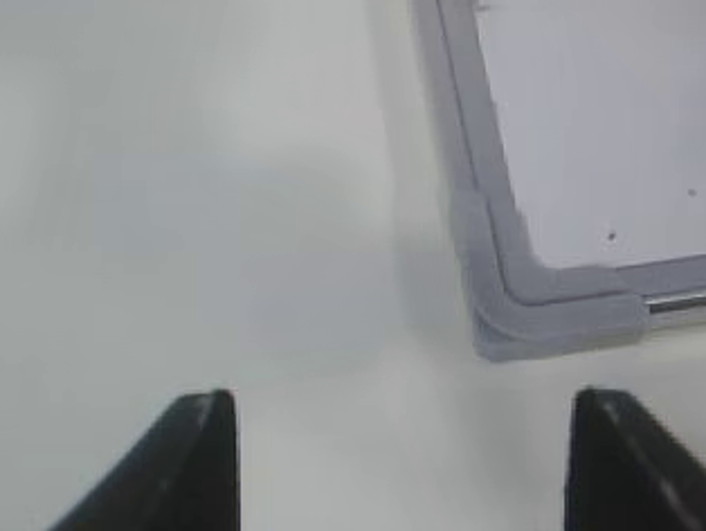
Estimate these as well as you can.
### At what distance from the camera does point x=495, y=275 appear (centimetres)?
The camera is 31.1 centimetres from point x=495, y=275.

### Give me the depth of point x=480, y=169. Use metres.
0.329 metres from the camera.

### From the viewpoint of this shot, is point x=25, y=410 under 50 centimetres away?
yes

